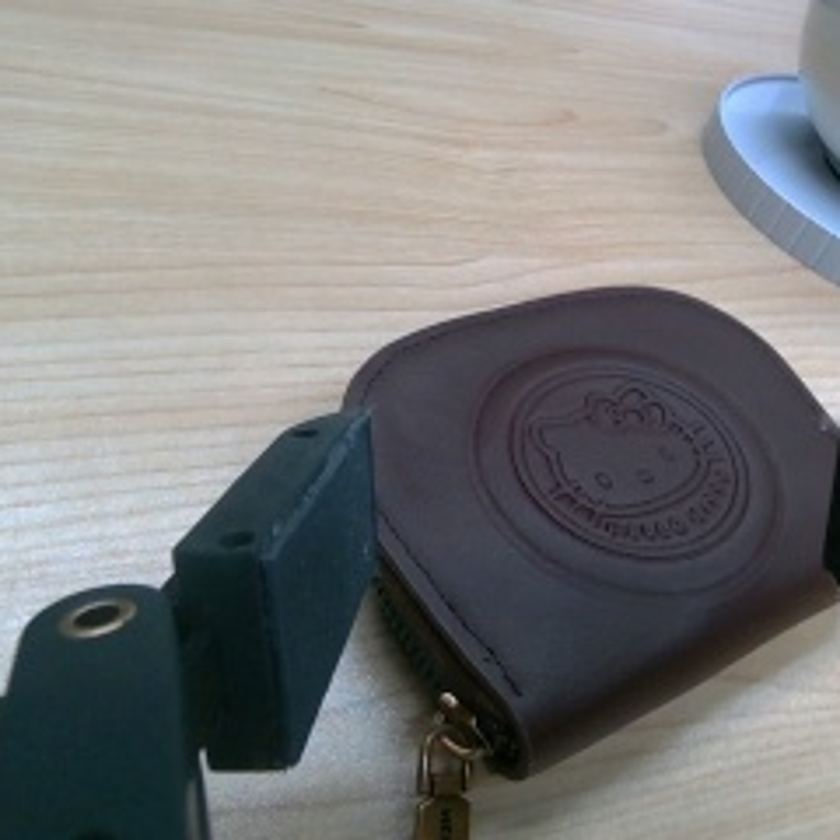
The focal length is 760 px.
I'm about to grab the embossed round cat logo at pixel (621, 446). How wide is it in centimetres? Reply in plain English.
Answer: It measures about 4.6 cm.
